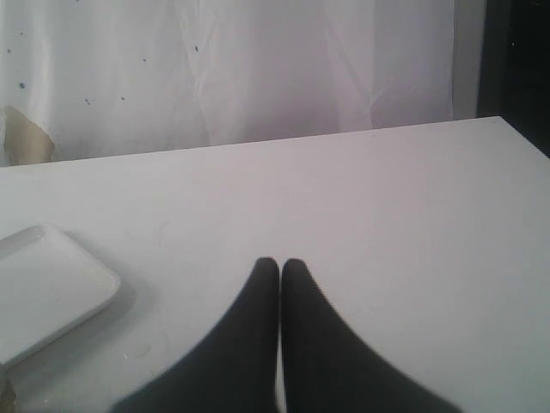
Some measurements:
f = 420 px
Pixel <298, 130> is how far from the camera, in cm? around 74.4 centimeters
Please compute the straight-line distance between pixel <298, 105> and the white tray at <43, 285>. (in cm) around 46.1 centimeters
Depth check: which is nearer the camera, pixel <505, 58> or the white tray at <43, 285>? the white tray at <43, 285>
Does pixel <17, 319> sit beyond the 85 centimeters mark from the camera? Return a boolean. false
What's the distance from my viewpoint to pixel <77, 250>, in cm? around 49.6 centimeters
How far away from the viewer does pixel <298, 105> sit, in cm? around 72.1 centimeters
